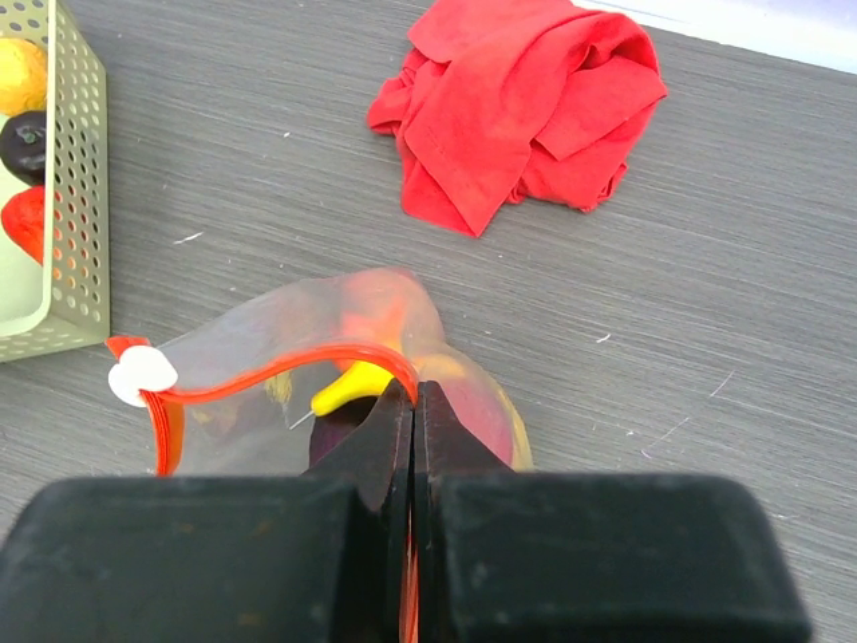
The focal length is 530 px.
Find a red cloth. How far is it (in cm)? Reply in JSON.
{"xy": [518, 99], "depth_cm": 36.2}
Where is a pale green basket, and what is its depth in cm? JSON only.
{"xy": [55, 307], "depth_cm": 33.5}
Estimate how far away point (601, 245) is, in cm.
42.2
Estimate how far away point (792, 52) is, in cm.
47.4
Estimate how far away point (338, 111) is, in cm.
46.4
